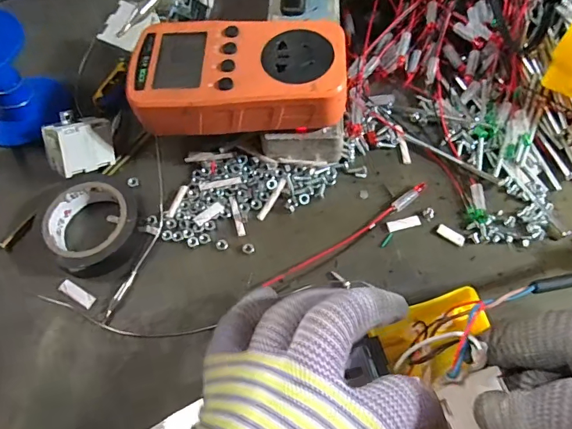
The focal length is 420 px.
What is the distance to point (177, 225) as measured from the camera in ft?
0.890

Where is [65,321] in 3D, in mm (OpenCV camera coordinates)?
(-131, 64, 249)

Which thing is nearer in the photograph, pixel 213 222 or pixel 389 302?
pixel 389 302

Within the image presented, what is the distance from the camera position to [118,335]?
0.244m

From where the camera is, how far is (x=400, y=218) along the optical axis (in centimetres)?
27.1

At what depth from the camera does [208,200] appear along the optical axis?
0.913 ft

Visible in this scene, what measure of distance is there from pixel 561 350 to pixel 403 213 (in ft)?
0.420

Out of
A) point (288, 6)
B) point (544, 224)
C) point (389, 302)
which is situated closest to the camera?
point (389, 302)

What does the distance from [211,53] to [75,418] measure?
0.220m

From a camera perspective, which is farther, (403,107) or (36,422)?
(403,107)

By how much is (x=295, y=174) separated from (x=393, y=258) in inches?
3.30

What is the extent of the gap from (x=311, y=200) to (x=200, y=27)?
0.425ft

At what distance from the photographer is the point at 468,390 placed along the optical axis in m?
0.183

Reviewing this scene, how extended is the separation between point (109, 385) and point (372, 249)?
172 mm

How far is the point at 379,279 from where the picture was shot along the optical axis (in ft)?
0.833

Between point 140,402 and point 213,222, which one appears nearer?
point 140,402

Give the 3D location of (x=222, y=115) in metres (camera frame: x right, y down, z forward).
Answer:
(-0.037, -0.058, 0.245)

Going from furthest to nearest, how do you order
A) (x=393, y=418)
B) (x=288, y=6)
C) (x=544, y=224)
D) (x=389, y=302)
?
1. (x=288, y=6)
2. (x=544, y=224)
3. (x=389, y=302)
4. (x=393, y=418)

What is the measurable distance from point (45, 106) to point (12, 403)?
8.09 inches

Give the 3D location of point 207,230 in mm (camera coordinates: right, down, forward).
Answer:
(-50, 10, 269)

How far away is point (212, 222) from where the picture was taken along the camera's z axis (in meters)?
0.272

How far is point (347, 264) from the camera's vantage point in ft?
0.849

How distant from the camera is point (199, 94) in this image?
23.9 cm
